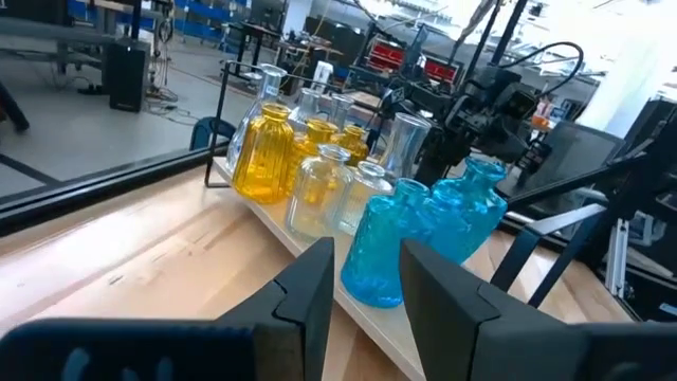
If the arm slides the outermost teal vase at <394, 221> to the left in the image, does that move it toward or away from the amber vase at <259, 178>? Answer in JSON.

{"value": "toward"}

If a scanner swept across the photo starting from its left edge, which would it reach first, the amber vase at <259, 178> or the outermost teal vase at <394, 221>? Answer in JSON.

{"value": "the amber vase"}

